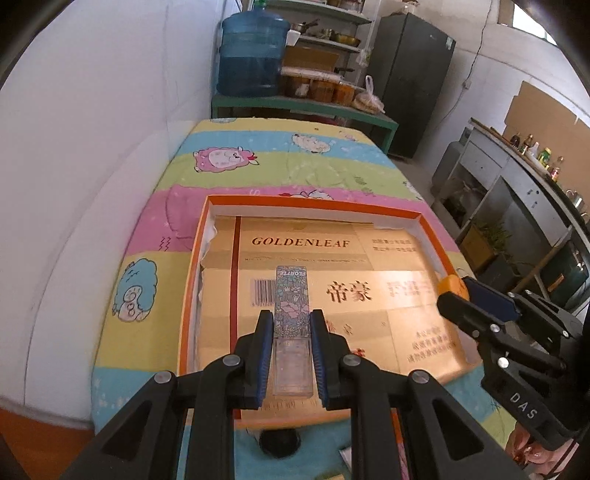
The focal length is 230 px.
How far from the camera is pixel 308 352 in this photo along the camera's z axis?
104mm

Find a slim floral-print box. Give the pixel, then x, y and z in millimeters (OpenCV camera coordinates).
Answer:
(291, 301), at (0, 24, 123)

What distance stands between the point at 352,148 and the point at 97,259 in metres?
0.543

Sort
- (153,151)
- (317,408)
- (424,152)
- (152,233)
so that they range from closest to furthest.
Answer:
(317,408) < (152,233) < (153,151) < (424,152)

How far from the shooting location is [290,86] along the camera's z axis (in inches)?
29.20

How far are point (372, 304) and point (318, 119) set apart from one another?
1.541 metres

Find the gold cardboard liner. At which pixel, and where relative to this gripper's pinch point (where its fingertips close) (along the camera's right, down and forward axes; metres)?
(372,292), offset (0.085, 0.001, 0.095)

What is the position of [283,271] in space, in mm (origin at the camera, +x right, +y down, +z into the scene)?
(-5, 8, 140)

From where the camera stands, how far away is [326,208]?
10.87 inches

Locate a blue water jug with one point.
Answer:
(253, 55)

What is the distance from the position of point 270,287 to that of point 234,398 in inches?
5.84

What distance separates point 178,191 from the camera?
291mm

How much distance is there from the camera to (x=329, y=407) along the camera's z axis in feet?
0.201

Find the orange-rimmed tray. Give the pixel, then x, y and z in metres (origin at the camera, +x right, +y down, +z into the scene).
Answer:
(192,281), at (-0.085, 0.020, 0.180)

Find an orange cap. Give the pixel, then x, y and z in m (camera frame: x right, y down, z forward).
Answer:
(451,285), at (0.114, 0.020, 0.133)

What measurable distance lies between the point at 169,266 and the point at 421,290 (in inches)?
11.24

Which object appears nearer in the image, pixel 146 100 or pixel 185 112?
pixel 146 100

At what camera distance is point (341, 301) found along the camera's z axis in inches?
8.44

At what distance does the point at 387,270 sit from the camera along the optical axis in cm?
25.0

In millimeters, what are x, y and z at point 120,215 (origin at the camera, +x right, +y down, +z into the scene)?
(-206, -50, 211)

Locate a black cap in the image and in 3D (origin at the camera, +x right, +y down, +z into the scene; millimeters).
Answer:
(278, 441), at (-9, 131, 122)

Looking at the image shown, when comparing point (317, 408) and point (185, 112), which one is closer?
point (317, 408)

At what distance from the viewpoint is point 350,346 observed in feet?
0.619
